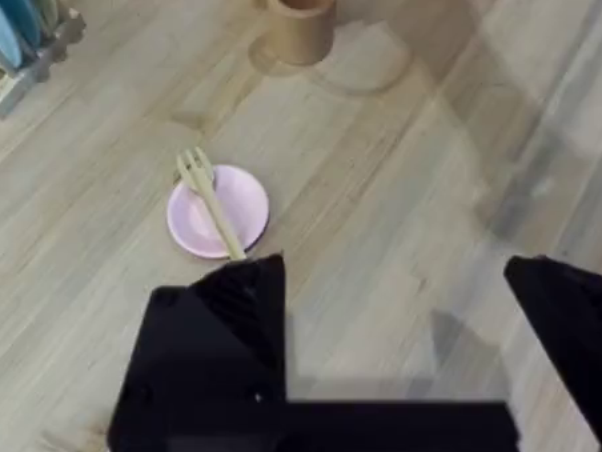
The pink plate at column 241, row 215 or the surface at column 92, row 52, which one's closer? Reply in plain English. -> It looks like the pink plate at column 241, row 215 is nearer.
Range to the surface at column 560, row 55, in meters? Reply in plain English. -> About 0.453 m from the camera.
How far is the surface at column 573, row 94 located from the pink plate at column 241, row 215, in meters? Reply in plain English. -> Somewhere around 0.311 m.
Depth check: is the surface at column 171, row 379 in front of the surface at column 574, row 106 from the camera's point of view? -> yes
